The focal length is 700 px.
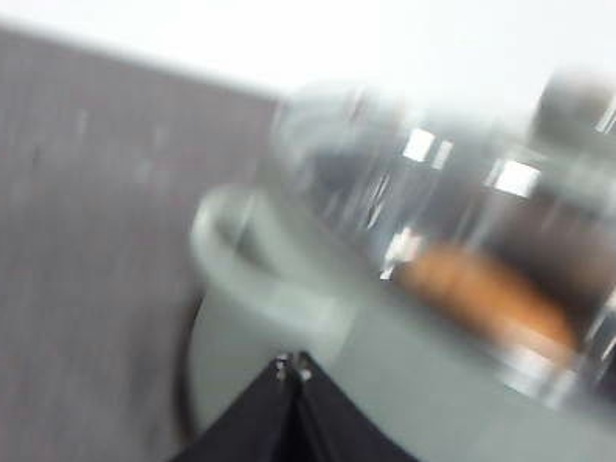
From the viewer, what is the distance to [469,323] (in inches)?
8.83

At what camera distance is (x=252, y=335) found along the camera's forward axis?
0.275m

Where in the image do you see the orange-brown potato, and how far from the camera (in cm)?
(483, 299), 35.3 cm

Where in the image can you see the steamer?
(405, 389)

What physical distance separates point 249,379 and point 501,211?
17.0 centimetres

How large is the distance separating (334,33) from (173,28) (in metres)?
0.178

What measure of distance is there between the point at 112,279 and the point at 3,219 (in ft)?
0.264

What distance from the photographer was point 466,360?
0.717ft

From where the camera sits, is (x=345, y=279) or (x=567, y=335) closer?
(x=345, y=279)

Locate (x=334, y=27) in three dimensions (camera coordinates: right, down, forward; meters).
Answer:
(0.029, -0.228, 0.789)

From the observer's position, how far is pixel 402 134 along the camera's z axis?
0.360 m

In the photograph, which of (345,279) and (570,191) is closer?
(345,279)

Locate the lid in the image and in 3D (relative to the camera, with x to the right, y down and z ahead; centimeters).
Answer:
[483,217], at (9.2, -0.7, 37.2)

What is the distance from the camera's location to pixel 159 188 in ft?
1.742

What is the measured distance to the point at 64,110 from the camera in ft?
1.929

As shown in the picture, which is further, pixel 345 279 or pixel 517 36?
pixel 517 36

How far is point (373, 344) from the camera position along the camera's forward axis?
0.237 m

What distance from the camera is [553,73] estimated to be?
0.880 meters

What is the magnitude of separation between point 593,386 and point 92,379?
0.230 metres

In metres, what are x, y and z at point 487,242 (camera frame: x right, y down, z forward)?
(0.096, 0.006, 0.378)
